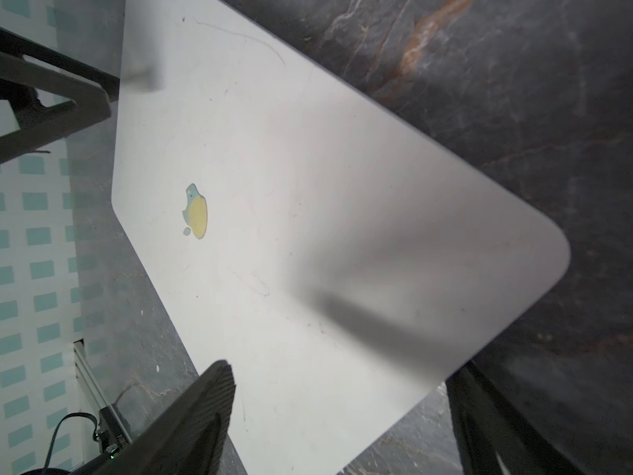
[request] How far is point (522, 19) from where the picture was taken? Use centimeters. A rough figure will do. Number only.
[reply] 8
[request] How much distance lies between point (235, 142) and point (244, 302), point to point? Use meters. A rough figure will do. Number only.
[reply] 0.08
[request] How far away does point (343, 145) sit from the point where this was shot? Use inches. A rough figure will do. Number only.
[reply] 4
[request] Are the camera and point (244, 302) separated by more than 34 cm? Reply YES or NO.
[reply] NO
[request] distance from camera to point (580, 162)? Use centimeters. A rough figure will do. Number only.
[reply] 7
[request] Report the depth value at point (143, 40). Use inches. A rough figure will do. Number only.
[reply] 8
